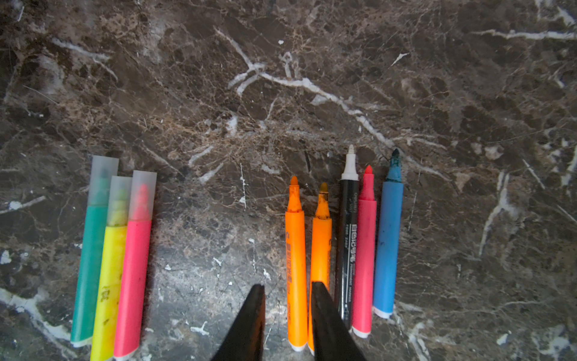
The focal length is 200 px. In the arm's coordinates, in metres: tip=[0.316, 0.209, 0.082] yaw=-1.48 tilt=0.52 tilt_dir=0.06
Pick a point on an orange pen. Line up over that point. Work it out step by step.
Orange pen: pixel (295, 214)
Going straight down, the gripper lands at: (287, 255)
Error right in the picture ≈ 0.006 m
Error up in the picture ≈ 0.030 m
Picture right, in the arm's axes = (cos(yaw), sin(yaw)) = (cos(-1.48), sin(-1.48)) = (0.091, -0.996)
Picture up, in the arm's axes = (-sin(yaw), cos(yaw)) = (0.996, 0.091)
Move = error right * picture right + error up * picture up = 0.006 * (0.091, -0.996) + 0.030 * (0.996, 0.091) = (0.030, -0.003) m
New position = tip + move = (0.316, 0.209) + (0.030, -0.003) = (0.346, 0.206) m
Distance to move = sqrt(0.030^2 + (-0.003)^2) = 0.030 m
Already lined up (within 0.02 m)? 0.030 >= 0.02, so no
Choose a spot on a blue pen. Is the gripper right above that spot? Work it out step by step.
Blue pen: pixel (391, 201)
Going straight down, the gripper lands at: (287, 255)
Error right in the picture ≈ 0.080 m
Error up in the picture ≈ 0.039 m
Picture right, in the arm's axes = (cos(yaw), sin(yaw)) = (cos(-1.48), sin(-1.48)) = (0.091, -0.996)
Picture up, in the arm's axes = (-sin(yaw), cos(yaw)) = (0.996, 0.091)
Move = error right * picture right + error up * picture up = 0.080 * (0.091, -0.996) + 0.039 * (0.996, 0.091) = (0.046, -0.076) m
New position = tip + move = (0.316, 0.209) + (0.046, -0.076) = (0.362, 0.133) m
Distance to move = sqrt(0.046^2 + (-0.076)^2) = 0.089 m
Lined up (within 0.02 m)? 0.089 >= 0.02, so no
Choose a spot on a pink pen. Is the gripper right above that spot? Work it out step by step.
Pink pen: pixel (129, 324)
Going straight down, the gripper lands at: (287, 255)
Error right in the picture ≈ -0.118 m
Error up in the picture ≈ -0.048 m
Picture right, in the arm's axes = (cos(yaw), sin(yaw)) = (cos(-1.48), sin(-1.48)) = (0.091, -0.996)
Picture up, in the arm's axes = (-sin(yaw), cos(yaw)) = (0.996, 0.091)
Move = error right * picture right + error up * picture up = -0.118 * (0.091, -0.996) + (-0.048) * (0.996, 0.091) = (-0.059, 0.113) m
New position = tip + move = (0.316, 0.209) + (-0.059, 0.113) = (0.257, 0.322) m
Distance to move = sqrt((-0.059)^2 + 0.113^2) = 0.127 m
Lined up (within 0.02 m)? 0.127 >= 0.02, so no
